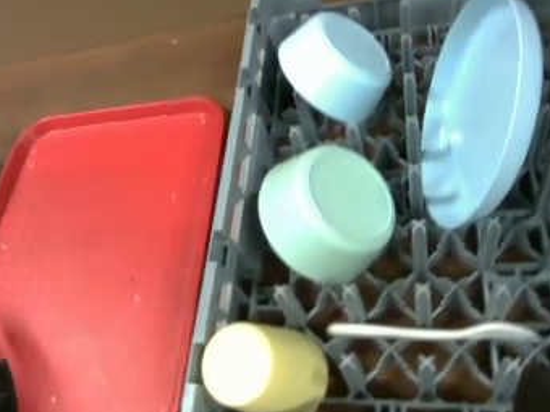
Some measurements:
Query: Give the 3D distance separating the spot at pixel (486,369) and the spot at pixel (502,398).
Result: around 1.0 inches
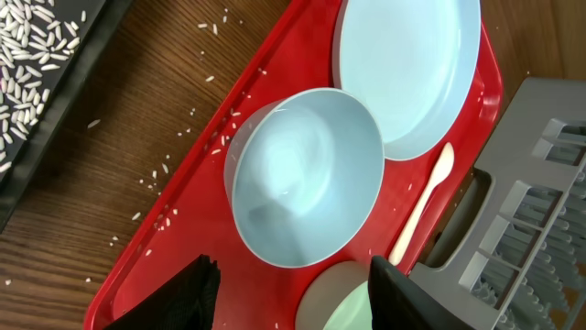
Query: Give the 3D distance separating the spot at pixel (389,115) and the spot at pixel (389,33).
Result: around 2.8 inches
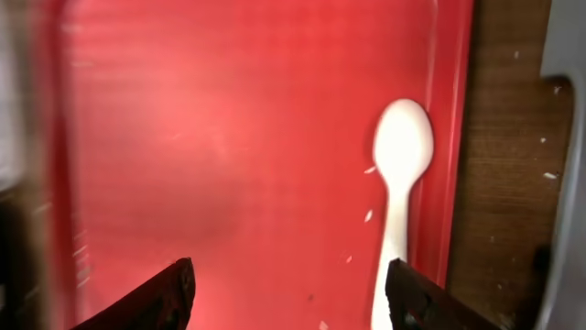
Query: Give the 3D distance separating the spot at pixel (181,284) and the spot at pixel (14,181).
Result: around 10.9 inches
